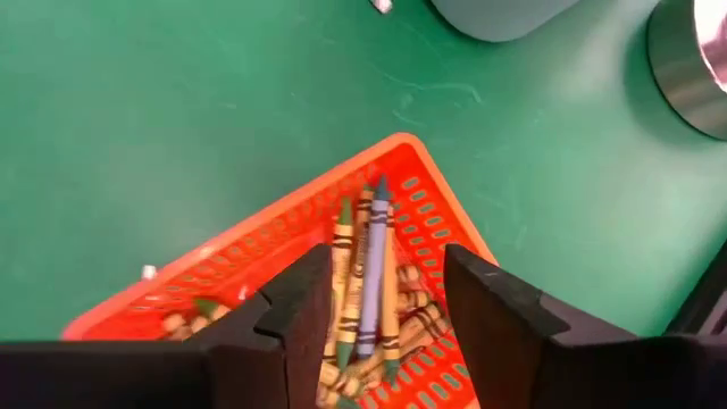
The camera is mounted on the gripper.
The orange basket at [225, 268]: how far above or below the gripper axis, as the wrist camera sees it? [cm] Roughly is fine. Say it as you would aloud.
Down three centimetres.
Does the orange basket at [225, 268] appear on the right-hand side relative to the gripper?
No.
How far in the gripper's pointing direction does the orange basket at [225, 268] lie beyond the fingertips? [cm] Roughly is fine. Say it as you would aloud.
Five centimetres.
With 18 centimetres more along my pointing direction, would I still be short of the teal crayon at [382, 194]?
No.
